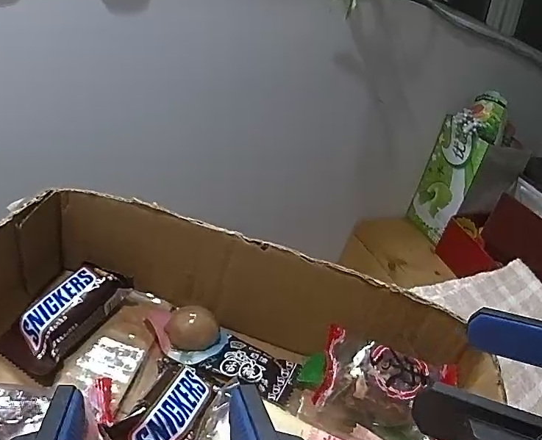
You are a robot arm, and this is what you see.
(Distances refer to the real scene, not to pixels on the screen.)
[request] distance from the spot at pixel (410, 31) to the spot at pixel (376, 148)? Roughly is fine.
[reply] About 0.22 m, straight-line.
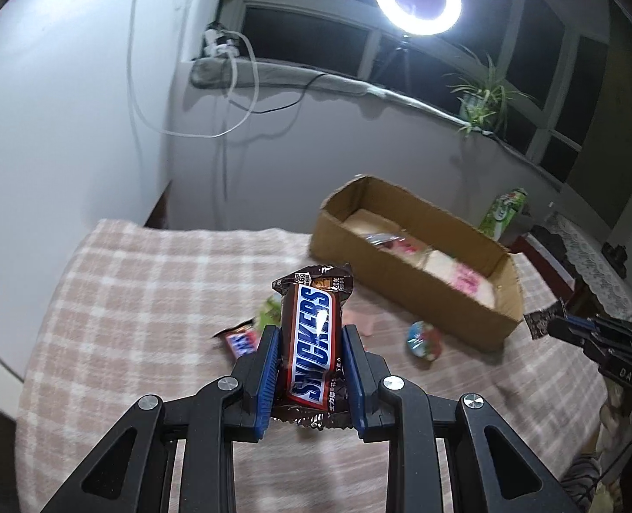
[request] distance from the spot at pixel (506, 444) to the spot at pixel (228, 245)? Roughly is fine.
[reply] About 0.29 m, straight-line.
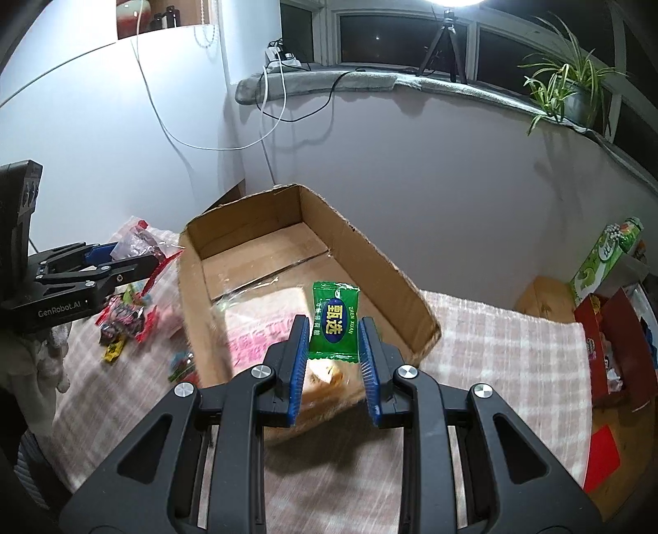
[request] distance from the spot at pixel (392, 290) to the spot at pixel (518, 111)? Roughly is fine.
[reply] About 0.49 m, straight-line.
